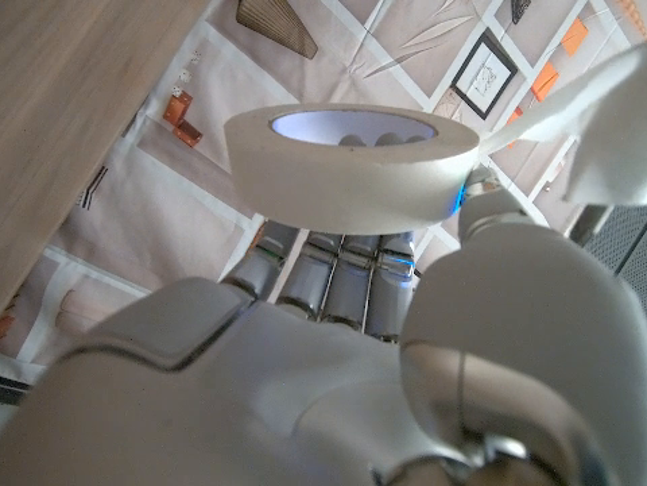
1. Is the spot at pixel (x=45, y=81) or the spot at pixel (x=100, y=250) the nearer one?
The spot at pixel (x=45, y=81)
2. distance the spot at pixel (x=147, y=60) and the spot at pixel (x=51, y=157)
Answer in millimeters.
151 mm
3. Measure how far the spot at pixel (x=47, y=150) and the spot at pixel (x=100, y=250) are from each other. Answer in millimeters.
186 mm
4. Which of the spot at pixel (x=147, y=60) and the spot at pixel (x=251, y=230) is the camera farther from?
The spot at pixel (x=251, y=230)
